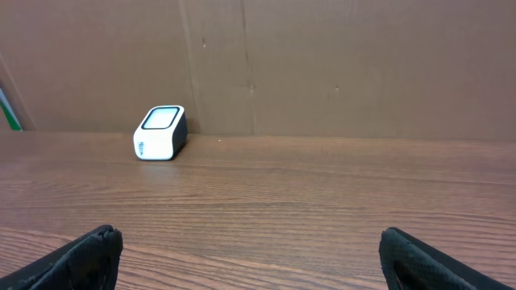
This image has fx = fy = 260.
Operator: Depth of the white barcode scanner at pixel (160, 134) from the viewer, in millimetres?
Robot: 549 mm
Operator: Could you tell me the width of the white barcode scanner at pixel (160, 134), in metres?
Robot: 0.111 m
